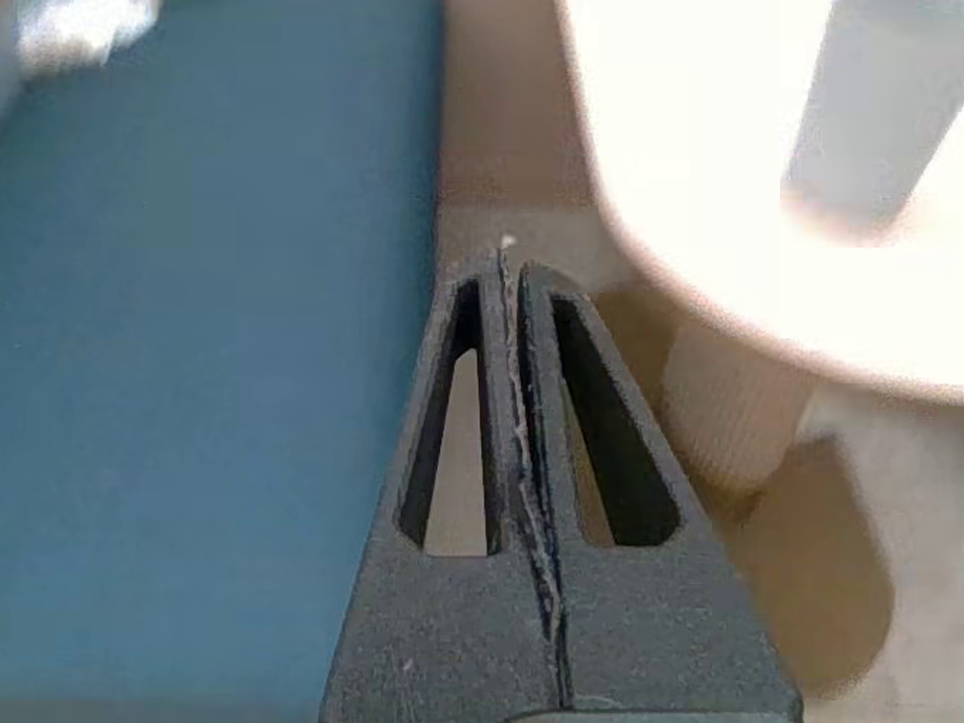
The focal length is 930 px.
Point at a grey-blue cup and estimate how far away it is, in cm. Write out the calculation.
Pixel: (886, 65)
Opposite edges: (815, 72), (958, 113)
Apparent size = √((958 − 815)² + (113 − 72)²) = 149 px
Real size ≈ 6.4 cm
Depth = focal length × real size / apparent size = 930 × 6.4 / 149 = 39.9 cm
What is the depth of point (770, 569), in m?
1.167
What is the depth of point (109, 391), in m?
0.730
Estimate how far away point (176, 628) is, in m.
0.578
